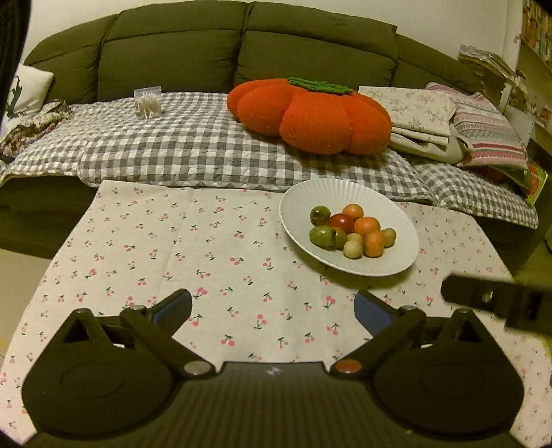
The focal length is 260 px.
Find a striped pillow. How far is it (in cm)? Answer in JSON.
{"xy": [476, 112], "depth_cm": 54.9}
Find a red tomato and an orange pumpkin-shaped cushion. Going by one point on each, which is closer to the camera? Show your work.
Red tomato: at (344, 221), depth: about 35.6 cm
Orange pumpkin-shaped cushion: at (317, 117), depth: about 40.5 cm
Compare the depths: 35.6 < 40.5
Answer: red tomato
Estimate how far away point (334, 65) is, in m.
0.763
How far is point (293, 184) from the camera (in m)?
0.441
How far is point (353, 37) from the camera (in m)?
0.711
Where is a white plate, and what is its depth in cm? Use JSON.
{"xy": [334, 193], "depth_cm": 42.2}
